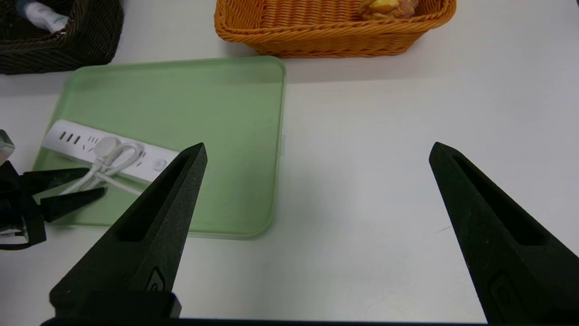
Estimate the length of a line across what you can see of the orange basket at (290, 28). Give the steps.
Physical size ≈ 26.3 cm
Edge pixels: (215, 28), (432, 28)
Size in pixels = 432 − 215 = 217 px
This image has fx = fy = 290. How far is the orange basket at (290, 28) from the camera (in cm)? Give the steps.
Distance = focal length × physical size ÷ size in pixels = 290 × 26.3 ÷ 217 = 35.1 cm
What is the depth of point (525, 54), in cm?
39.1
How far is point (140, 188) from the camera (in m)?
0.407
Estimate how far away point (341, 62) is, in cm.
43.3
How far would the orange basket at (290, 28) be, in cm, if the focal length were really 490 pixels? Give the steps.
Distance = focal length × physical size ÷ size in pixels = 490 × 26.3 ÷ 217 = 59.4 cm
